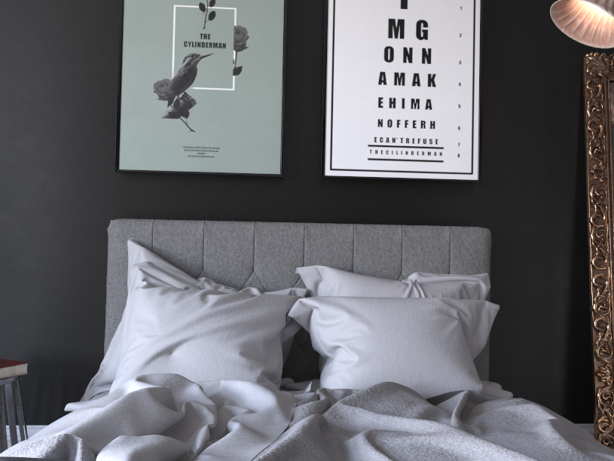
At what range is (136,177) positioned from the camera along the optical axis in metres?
3.22

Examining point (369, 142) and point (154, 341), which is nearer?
point (154, 341)

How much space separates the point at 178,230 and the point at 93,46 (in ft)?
3.25

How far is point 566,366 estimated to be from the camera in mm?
3316

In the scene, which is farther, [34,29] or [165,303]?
[34,29]

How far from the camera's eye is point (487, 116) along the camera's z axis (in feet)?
10.9

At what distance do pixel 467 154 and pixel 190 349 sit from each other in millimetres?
1660

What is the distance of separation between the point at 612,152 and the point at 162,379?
2472 mm

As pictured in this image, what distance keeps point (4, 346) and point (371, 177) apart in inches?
74.8

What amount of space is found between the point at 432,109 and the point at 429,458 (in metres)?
2.04

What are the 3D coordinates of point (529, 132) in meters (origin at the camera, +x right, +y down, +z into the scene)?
(1.12, -0.50, 3.33)

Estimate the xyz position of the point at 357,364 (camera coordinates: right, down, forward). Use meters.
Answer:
(0.19, 0.50, 2.46)

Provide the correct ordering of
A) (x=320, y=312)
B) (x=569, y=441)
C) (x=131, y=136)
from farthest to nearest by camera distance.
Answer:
(x=131, y=136)
(x=320, y=312)
(x=569, y=441)

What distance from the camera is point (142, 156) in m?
3.18

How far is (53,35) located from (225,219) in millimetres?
1199

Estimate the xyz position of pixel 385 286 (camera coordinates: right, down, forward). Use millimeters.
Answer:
(344, 246, 2923)

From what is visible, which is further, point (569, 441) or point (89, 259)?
point (89, 259)

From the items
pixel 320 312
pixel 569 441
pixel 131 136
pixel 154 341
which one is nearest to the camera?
pixel 569 441

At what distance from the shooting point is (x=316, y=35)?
3280mm

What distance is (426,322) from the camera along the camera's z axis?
102 inches

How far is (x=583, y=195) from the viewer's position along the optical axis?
3337 mm

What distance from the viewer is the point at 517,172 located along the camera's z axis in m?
3.32

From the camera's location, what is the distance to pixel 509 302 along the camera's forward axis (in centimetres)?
331
